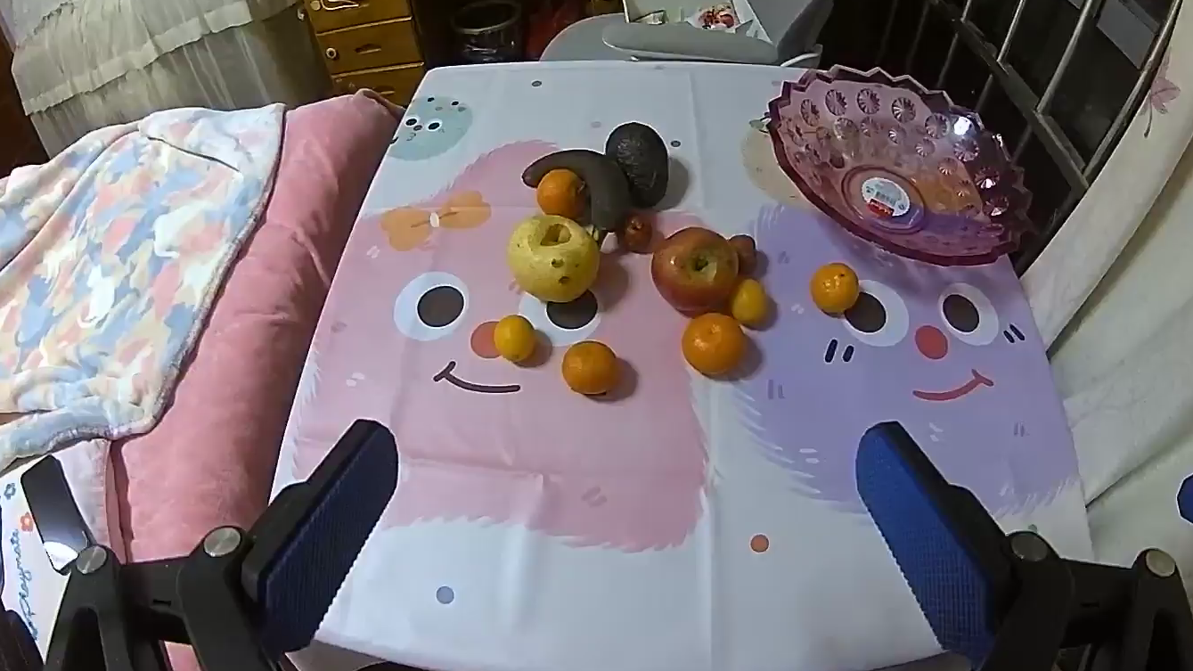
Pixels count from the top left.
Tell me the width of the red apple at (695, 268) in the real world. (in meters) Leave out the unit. 0.069
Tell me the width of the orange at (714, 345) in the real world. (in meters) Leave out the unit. 0.048
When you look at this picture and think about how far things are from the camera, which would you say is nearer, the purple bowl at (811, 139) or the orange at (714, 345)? orange
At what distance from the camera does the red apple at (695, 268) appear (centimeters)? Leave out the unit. 41.0
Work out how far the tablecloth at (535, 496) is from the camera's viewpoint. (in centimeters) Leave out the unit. 35.2
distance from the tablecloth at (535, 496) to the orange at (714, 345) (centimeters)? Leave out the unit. 16.5
